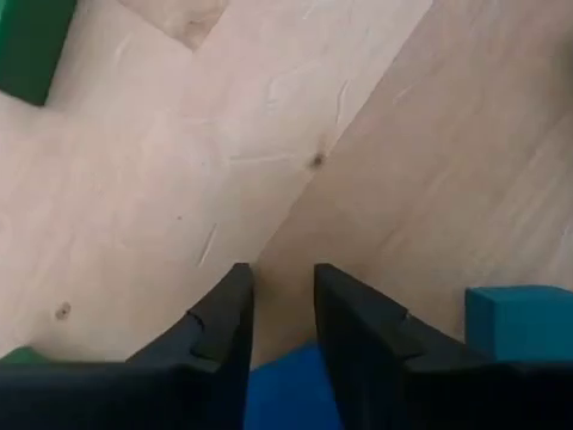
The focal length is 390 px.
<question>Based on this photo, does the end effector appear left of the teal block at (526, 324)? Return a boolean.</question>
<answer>True</answer>
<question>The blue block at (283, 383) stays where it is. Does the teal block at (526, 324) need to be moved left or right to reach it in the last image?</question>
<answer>Left</answer>
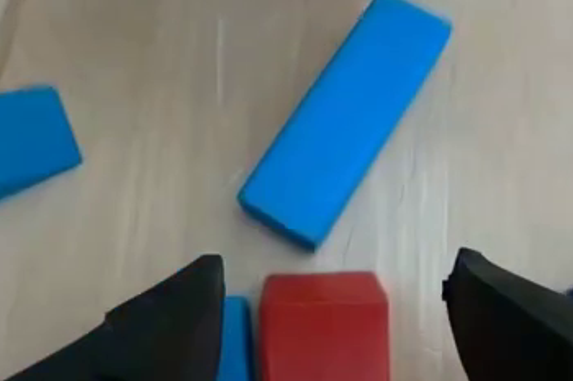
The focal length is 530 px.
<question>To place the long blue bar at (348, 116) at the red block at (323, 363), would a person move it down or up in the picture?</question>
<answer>Down</answer>
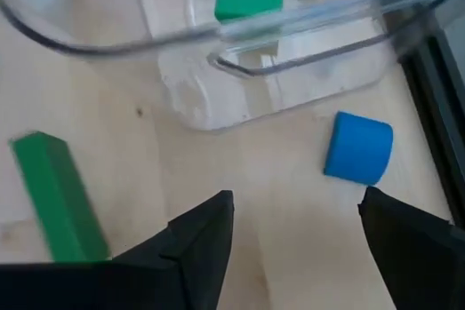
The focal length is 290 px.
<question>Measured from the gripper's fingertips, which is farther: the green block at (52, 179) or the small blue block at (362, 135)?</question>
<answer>The green block</answer>
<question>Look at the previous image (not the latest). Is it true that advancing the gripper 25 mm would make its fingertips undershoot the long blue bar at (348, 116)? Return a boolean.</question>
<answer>True</answer>
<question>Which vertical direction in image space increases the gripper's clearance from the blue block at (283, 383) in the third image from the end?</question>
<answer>Up</answer>
